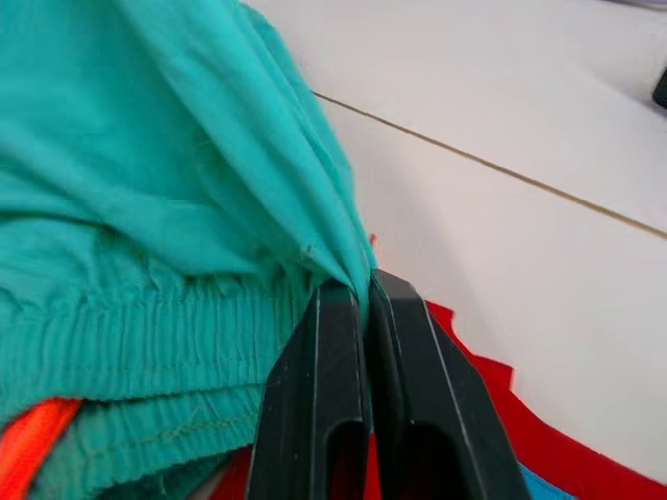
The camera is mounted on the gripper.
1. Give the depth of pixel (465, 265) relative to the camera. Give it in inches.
That's 7.5 in.
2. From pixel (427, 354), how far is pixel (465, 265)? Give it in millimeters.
Around 134 mm, point to point.
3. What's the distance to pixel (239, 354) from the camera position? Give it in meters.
That's 0.102 m.
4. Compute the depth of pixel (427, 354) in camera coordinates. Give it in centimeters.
I'd estimate 6.5 cm.
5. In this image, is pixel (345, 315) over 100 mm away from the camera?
No.
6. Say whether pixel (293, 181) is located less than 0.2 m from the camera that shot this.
Yes.
